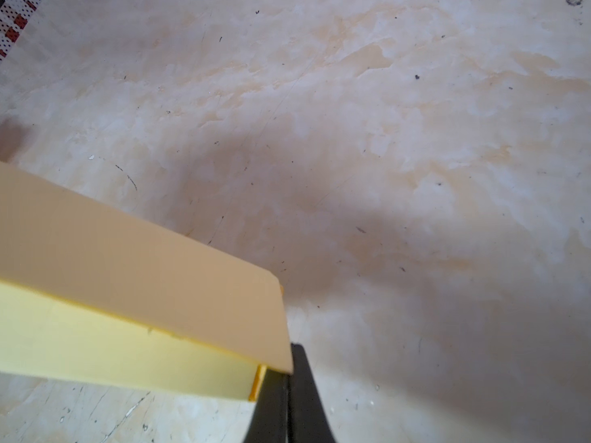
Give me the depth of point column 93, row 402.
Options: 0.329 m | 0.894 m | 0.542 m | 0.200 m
0.200 m
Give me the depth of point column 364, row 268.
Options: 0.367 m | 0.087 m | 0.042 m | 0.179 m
0.179 m
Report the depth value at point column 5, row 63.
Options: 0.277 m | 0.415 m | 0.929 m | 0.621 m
0.415 m
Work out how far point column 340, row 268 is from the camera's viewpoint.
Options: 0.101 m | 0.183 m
0.183 m
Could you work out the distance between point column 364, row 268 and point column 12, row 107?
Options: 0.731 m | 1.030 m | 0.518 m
0.518 m
